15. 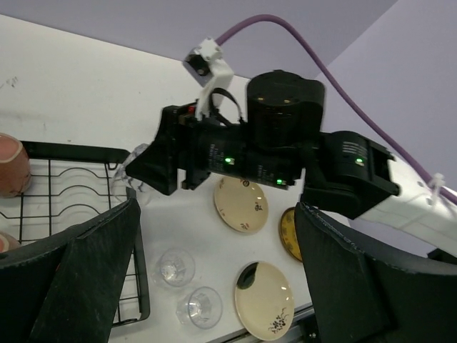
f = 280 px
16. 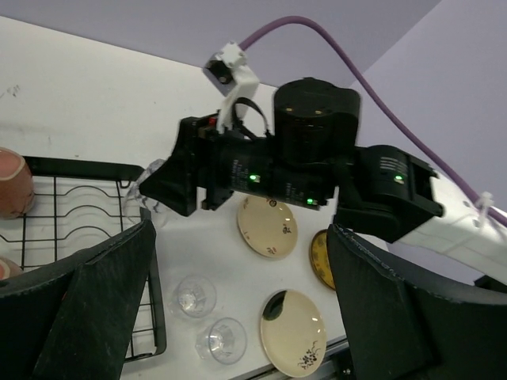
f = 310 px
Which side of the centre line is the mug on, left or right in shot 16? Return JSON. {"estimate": "left"}
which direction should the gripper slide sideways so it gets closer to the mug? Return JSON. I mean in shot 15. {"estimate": "left"}
